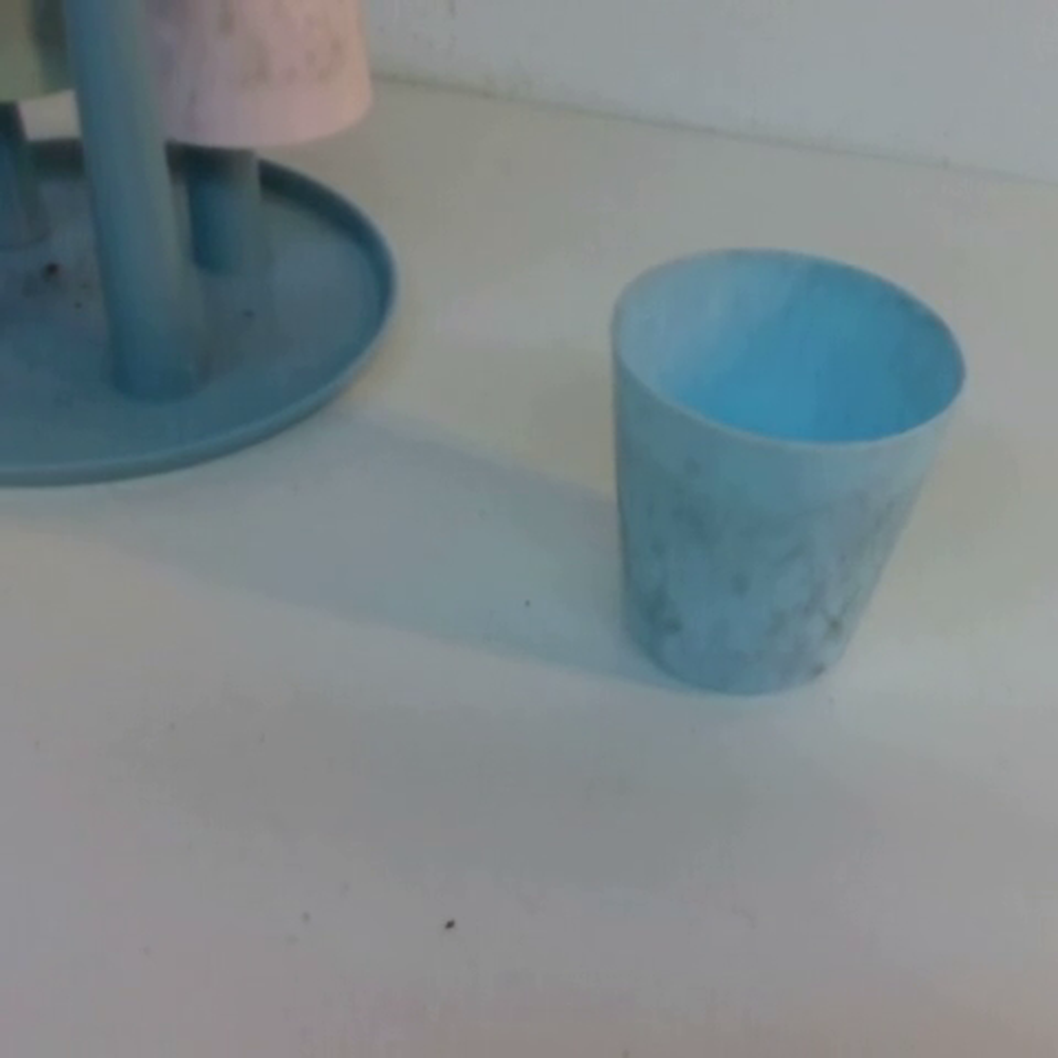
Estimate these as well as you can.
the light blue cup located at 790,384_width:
6.9 cm
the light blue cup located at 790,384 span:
10.7 cm
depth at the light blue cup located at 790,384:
34.5 cm
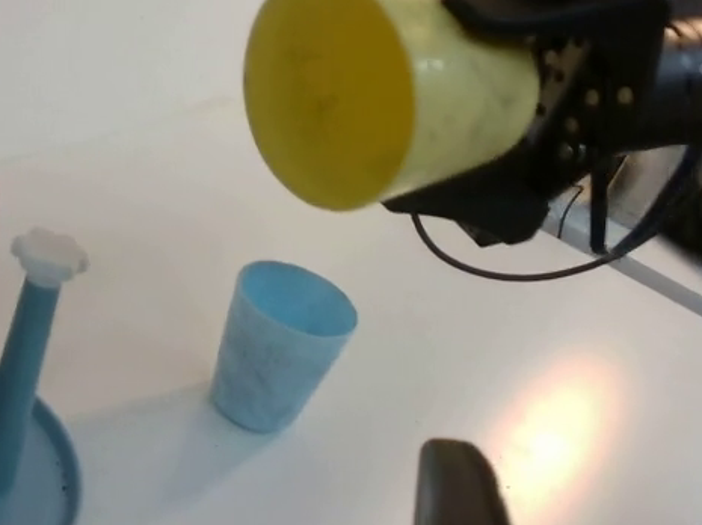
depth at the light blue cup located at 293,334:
54.1 cm
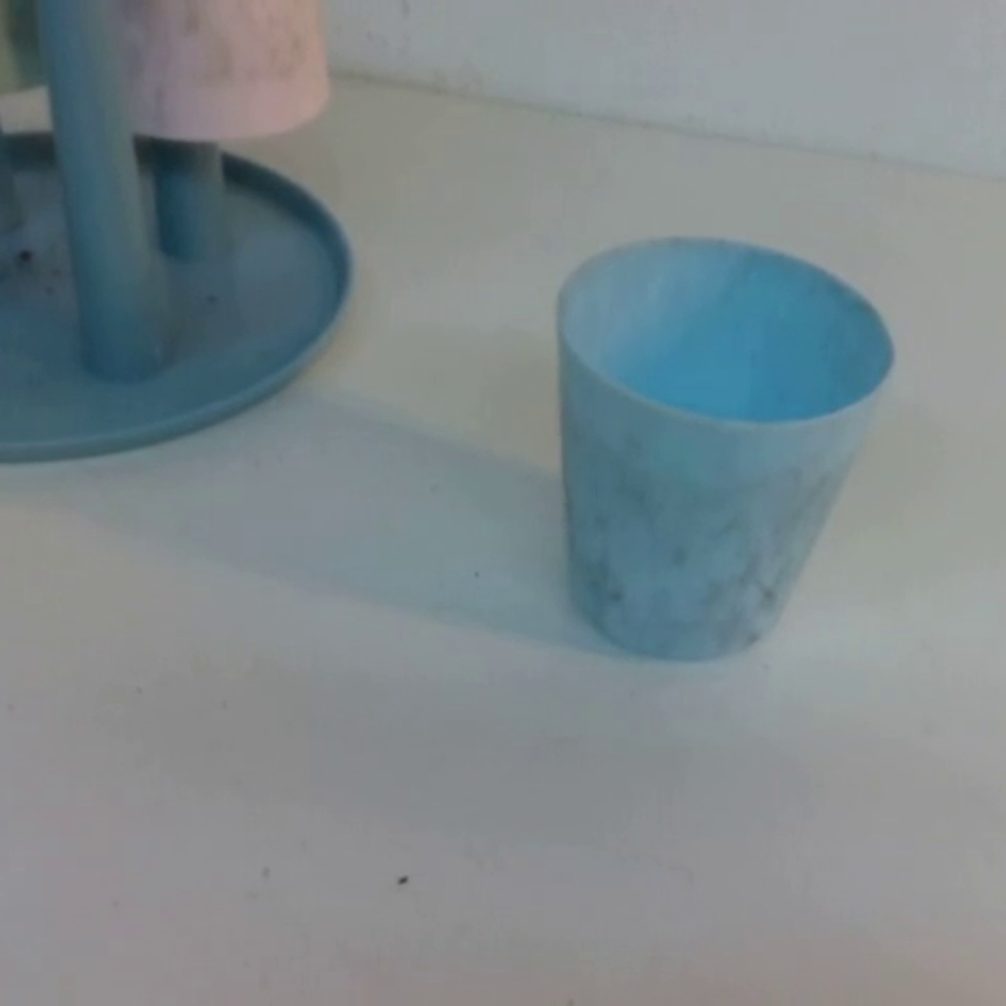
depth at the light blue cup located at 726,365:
34.5 cm
